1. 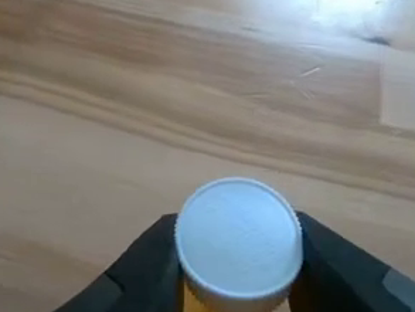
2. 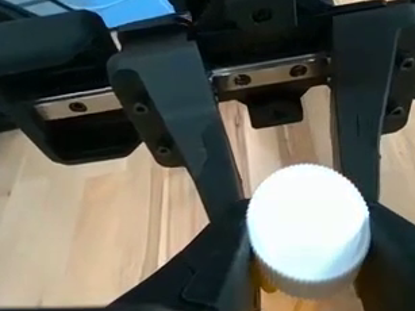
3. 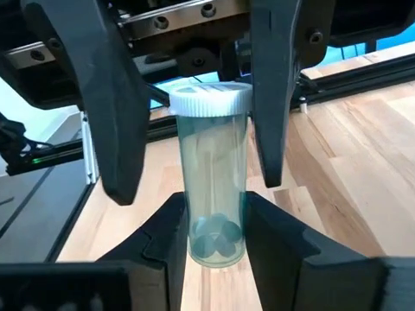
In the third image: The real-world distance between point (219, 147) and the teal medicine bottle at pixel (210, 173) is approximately 0.9cm.
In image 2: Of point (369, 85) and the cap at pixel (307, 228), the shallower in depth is the cap at pixel (307, 228).
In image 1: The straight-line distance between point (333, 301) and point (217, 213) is 3.0cm.
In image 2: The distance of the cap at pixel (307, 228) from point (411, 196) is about 31.6cm.
